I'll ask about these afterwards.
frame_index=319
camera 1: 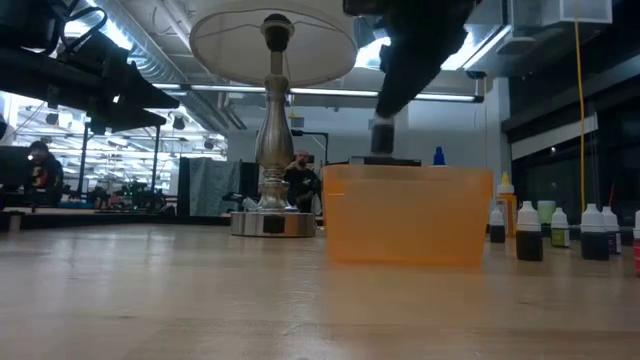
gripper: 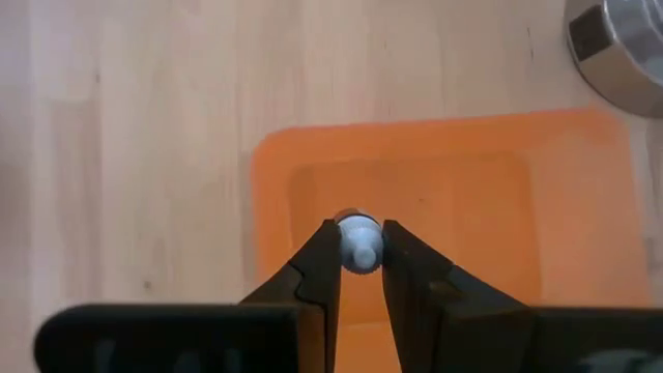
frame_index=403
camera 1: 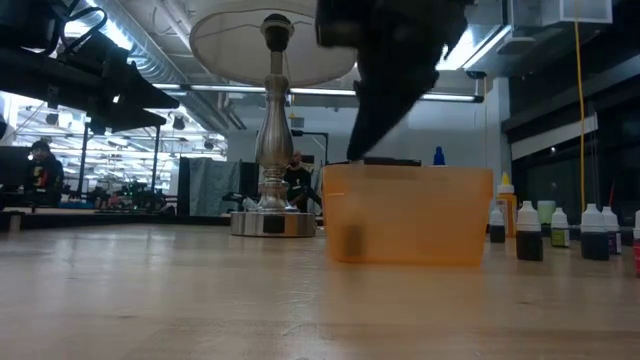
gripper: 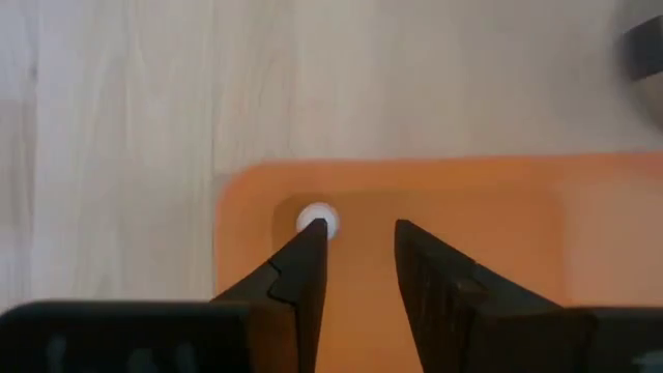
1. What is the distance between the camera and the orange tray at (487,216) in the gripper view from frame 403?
Approx. 7.5 inches
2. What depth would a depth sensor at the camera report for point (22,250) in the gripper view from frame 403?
Approx. 6.9 inches
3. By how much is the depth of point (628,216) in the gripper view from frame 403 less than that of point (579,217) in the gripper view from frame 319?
1.2 inches
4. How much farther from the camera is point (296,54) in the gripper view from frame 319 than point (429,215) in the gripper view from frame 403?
1.6 inches
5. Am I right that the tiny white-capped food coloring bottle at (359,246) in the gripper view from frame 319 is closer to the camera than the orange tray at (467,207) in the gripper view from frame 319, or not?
Yes
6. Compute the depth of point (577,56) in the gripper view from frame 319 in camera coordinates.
Approx. 9.1 inches
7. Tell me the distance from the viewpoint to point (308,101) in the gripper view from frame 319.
Approx. 8.9 inches
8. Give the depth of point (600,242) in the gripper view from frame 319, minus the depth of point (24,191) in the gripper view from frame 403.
1.9 inches
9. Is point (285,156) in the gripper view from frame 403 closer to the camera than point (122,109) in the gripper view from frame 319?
Yes
